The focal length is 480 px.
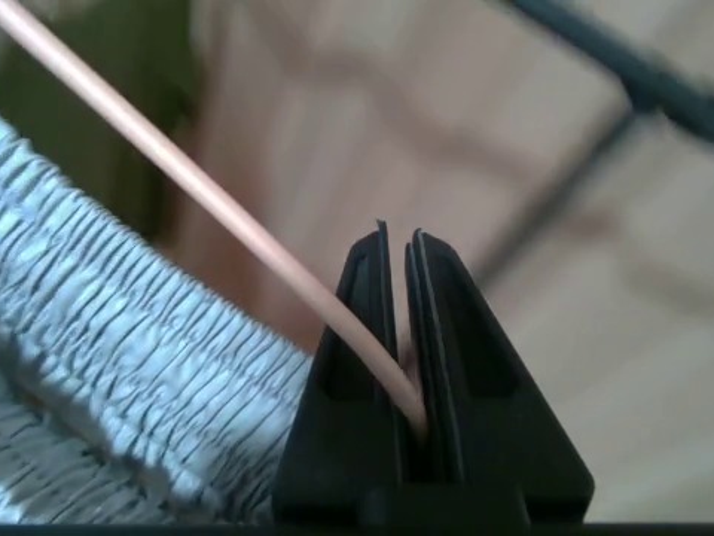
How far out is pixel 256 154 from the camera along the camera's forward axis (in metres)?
0.705

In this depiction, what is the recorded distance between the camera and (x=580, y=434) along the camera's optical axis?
0.889 meters

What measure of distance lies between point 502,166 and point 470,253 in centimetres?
14.8

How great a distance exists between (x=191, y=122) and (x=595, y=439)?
889 mm

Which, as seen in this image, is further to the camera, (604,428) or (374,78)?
(604,428)

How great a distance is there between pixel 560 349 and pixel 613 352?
7.9cm

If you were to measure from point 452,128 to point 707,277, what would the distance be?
15.38 inches

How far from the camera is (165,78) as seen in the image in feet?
2.243

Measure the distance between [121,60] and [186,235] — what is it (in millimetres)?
302

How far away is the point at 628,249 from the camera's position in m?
0.634

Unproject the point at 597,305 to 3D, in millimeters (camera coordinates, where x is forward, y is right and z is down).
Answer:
(704, 352, 56)

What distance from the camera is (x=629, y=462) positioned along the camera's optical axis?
0.898 meters

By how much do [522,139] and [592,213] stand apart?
0.455 ft

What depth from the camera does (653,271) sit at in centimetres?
64.4

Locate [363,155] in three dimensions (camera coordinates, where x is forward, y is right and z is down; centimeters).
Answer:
(65.5, 1.0, -15.0)

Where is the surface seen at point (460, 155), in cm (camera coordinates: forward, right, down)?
(61.4, 13.1, -14.2)

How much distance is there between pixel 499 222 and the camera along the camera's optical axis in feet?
2.172

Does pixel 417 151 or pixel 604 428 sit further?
pixel 604 428

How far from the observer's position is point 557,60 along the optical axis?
515mm

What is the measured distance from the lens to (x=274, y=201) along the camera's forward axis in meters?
0.751
